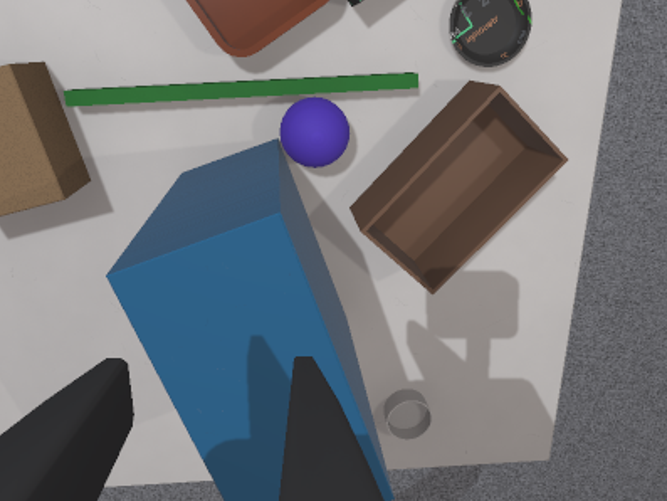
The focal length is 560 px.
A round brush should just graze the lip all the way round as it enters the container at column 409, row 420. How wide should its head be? 3 cm
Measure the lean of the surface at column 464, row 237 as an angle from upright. 0°
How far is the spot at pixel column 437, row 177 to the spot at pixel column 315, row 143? 10 cm
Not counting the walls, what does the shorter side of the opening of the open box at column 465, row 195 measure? 6 cm
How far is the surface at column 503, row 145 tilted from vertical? 90°
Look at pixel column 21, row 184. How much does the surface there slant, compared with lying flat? 0°
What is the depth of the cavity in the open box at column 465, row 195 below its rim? 5 cm
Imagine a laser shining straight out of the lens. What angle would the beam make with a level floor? 69°
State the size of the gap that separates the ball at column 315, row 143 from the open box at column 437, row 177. 3 cm
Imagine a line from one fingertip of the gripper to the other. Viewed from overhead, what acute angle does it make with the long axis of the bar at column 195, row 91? 3°
